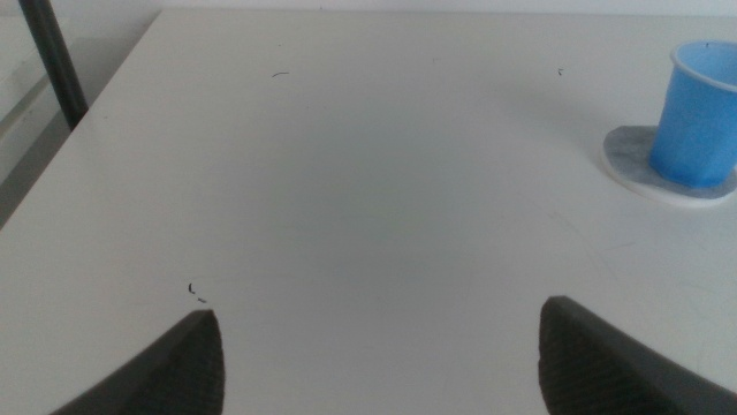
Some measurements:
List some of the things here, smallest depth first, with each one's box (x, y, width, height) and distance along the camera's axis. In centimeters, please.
- blue plastic cup: [649, 40, 88, 148]; 31.6 cm
- round gray coaster: [602, 126, 135, 81]; 36.1 cm

